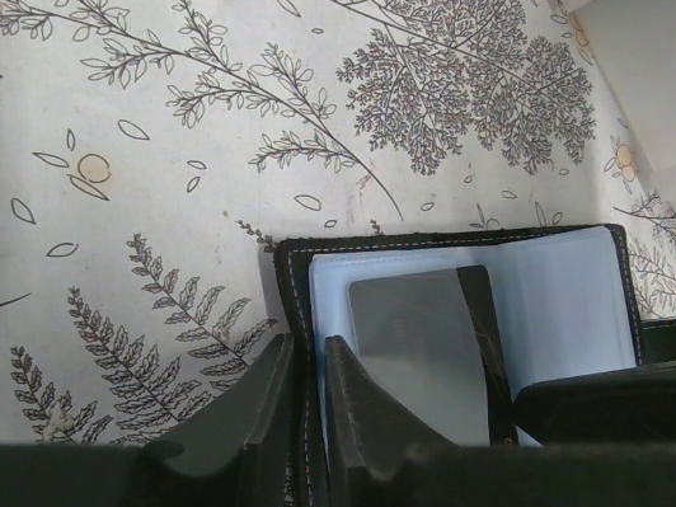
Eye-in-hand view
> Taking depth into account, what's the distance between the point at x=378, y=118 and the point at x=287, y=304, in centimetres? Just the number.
6.7
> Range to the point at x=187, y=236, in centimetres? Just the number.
14.1
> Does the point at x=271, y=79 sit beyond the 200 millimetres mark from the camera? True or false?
False.
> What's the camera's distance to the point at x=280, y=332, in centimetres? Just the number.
15.1
